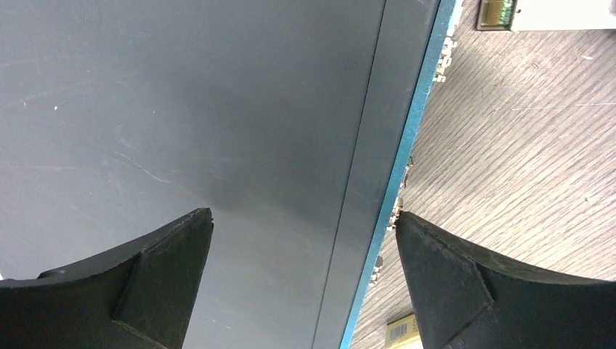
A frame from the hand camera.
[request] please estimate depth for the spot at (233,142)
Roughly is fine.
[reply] Estimated at 136 mm.
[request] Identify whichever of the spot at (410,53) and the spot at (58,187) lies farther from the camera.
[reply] The spot at (58,187) is farther.
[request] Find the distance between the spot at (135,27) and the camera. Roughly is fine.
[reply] The spot at (135,27) sits about 123 mm away.
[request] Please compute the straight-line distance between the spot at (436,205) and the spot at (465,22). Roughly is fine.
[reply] approx 89 mm
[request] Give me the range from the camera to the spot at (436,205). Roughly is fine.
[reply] It's roughly 169 mm from the lens.
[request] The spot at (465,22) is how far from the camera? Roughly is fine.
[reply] Roughly 128 mm from the viewpoint.
